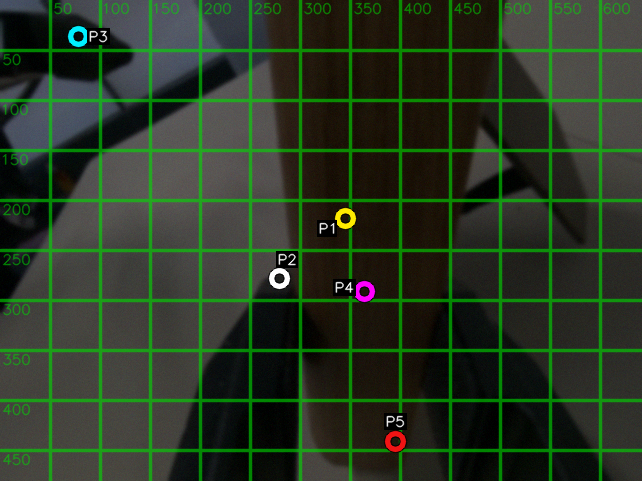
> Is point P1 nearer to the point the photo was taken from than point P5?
Yep.
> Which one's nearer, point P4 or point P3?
point P4
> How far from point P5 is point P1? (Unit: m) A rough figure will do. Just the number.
0.07
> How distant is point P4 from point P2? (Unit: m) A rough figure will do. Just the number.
0.02
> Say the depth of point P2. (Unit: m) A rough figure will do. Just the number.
0.08
